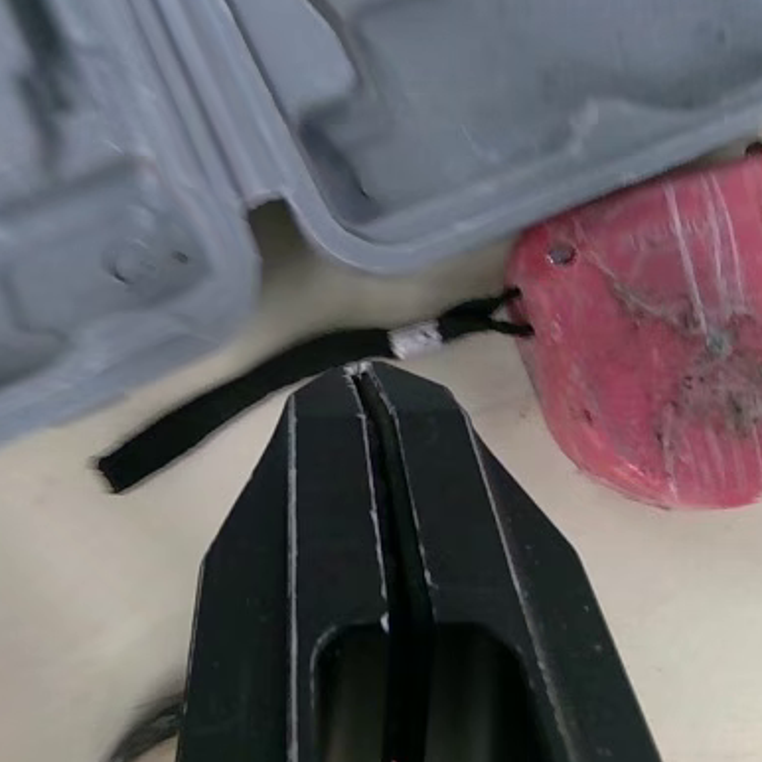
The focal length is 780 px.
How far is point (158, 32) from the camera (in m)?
0.13
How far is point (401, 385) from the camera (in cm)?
8.6
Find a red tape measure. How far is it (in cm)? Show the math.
Pixel: (685, 356)
Edge pixels: (641, 187), (755, 500)
Span in the image = sqrt((755 - 641)**2 + (500 - 187)**2) = 333 px
Physical span ~ 5.7 cm
Depth = focal length * physical span / span in the image = 780 * 5.7 / 333 = 13.4 cm
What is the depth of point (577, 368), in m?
0.13
